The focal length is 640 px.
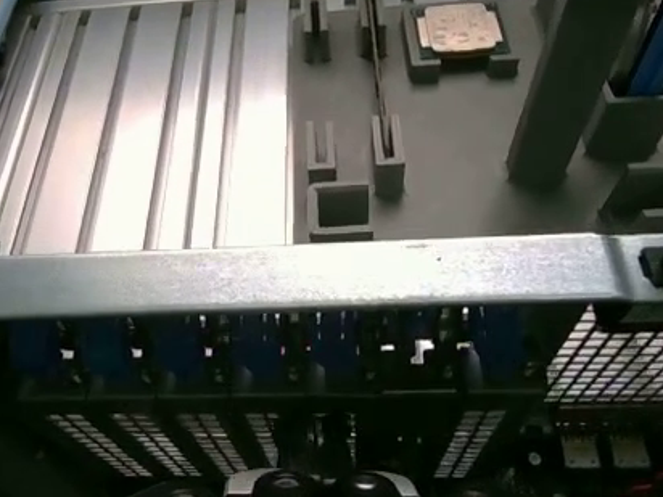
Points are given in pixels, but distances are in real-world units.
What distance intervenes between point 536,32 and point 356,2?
0.427ft

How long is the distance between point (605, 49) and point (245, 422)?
225mm

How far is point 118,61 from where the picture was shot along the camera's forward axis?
1.451 ft

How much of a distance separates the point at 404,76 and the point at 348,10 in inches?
3.17

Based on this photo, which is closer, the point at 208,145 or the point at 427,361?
the point at 427,361

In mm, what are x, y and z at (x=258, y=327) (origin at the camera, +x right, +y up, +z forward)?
(-19, -20, 163)

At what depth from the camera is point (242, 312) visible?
14.0cm

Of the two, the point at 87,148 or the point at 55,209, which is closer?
the point at 55,209

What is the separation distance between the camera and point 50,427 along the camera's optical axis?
0.625ft

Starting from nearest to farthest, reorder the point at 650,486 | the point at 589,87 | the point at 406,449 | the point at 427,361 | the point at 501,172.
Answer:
the point at 427,361 → the point at 406,449 → the point at 650,486 → the point at 589,87 → the point at 501,172

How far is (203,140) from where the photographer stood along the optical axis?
396 mm

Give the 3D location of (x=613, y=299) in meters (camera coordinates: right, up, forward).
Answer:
(0.059, -0.011, 0.138)

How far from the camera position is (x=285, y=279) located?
142 mm

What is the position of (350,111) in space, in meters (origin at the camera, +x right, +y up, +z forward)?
(0.011, 0.086, 0.399)

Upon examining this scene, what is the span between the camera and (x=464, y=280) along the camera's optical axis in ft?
0.46

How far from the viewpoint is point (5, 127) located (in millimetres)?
405

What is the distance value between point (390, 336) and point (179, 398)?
0.06 metres

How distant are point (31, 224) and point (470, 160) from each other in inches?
10.31

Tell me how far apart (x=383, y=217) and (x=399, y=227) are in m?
0.01

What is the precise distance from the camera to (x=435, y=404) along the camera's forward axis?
0.583 ft

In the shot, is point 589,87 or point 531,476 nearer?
point 531,476

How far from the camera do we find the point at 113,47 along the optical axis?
0.45m

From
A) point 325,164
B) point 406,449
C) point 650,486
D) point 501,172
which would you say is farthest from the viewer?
point 501,172
